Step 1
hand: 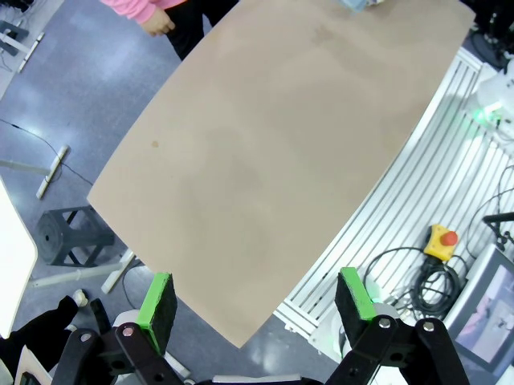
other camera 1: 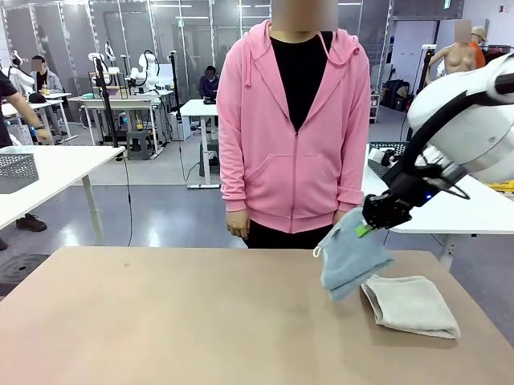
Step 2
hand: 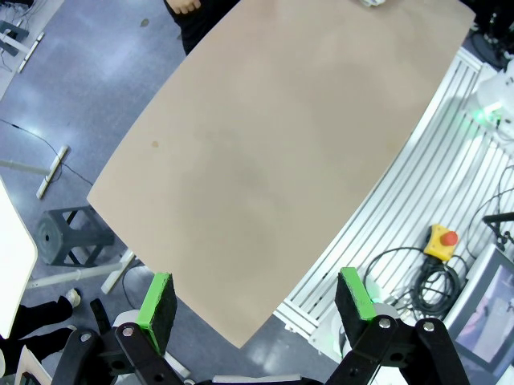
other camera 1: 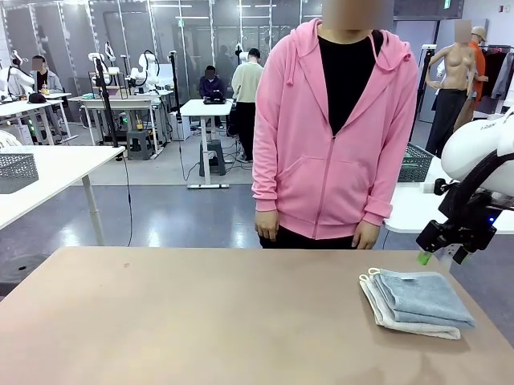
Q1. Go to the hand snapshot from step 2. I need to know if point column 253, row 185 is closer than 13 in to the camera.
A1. no

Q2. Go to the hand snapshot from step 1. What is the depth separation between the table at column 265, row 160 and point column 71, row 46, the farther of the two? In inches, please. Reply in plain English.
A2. Depth difference is 52.7 in.

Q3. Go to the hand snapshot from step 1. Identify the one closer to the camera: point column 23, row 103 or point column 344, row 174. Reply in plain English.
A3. Point column 344, row 174 is closer to the camera.

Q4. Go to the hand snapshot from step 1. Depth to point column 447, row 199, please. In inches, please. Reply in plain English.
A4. Roughly 27.7 in from the viewpoint.

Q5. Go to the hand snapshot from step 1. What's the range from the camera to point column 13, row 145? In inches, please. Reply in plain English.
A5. Roughly 80.8 in.

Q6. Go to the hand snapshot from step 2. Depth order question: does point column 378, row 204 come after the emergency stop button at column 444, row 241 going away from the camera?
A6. yes

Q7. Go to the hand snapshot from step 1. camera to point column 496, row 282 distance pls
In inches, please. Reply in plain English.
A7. Estimated at 23.3 in.

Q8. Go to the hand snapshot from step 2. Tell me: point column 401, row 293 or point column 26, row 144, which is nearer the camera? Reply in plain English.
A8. That would be point column 401, row 293.

